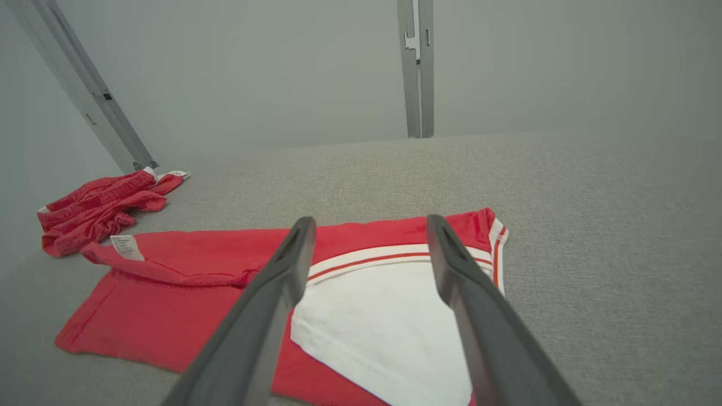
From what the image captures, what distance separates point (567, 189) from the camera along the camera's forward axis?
1.022 ft

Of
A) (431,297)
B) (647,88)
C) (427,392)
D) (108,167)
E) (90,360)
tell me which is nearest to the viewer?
(427,392)

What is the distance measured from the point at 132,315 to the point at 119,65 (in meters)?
0.953

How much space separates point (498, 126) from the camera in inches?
29.55

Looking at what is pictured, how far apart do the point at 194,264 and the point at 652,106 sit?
0.995 m

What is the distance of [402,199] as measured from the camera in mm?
344

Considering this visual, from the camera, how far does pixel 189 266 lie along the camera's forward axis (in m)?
0.292

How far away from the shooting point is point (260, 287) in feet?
0.253

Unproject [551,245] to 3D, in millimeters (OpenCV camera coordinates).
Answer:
(177, 40, 254)

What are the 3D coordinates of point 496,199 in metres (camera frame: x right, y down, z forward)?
(0.154, -0.004, 0.316)

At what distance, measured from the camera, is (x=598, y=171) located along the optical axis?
0.332 m

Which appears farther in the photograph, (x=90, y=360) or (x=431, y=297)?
(x=90, y=360)

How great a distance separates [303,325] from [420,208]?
0.180m

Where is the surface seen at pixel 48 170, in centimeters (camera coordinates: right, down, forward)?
(-85.2, -9.0, 71.8)

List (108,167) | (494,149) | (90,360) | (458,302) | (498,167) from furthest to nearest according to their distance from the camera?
(108,167) > (494,149) > (498,167) > (90,360) > (458,302)

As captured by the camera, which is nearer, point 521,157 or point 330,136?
point 521,157

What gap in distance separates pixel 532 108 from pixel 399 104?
33.9 cm

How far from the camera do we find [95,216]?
390 millimetres

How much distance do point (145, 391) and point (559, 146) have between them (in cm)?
55.8

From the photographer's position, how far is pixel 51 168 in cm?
72.3

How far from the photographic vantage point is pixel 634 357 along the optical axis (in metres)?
0.179

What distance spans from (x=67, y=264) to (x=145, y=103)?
0.758 m

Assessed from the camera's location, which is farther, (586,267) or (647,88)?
(647,88)
